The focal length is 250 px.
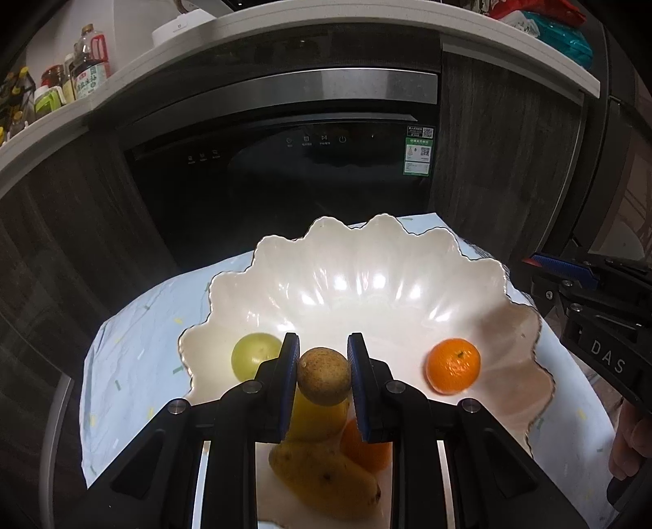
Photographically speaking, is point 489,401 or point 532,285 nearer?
point 532,285

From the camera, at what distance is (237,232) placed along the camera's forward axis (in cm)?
49.8

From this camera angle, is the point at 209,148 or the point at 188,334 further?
the point at 209,148

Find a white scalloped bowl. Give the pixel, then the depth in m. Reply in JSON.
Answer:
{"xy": [367, 261], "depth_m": 0.254}

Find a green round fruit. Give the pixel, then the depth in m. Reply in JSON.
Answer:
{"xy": [255, 356], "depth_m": 0.174}

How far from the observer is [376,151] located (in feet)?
1.148

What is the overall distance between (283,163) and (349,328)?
291mm

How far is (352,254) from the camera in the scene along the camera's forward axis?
25.4 centimetres

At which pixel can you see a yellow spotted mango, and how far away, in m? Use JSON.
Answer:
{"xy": [324, 472], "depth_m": 0.106}

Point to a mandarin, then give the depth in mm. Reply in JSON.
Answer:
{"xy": [453, 366], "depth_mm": 164}

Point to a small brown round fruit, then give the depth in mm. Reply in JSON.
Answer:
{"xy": [324, 377], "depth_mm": 96}

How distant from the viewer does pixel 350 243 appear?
10.01 inches

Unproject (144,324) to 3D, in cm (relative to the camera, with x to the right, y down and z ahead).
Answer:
(-22.6, 6.0, 25.7)

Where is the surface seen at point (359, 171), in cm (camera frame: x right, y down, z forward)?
(5.9, -17.1, 38.1)

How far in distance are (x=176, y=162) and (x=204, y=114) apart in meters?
0.117

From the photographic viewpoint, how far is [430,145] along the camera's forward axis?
32.7cm

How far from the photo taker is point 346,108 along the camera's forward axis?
1.002ft

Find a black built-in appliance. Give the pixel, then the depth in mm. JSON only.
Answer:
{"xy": [285, 163], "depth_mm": 380}

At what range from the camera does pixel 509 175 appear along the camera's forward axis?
0.331m

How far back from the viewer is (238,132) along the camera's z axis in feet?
1.116

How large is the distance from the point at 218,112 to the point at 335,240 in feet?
0.960

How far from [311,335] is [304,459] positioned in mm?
128
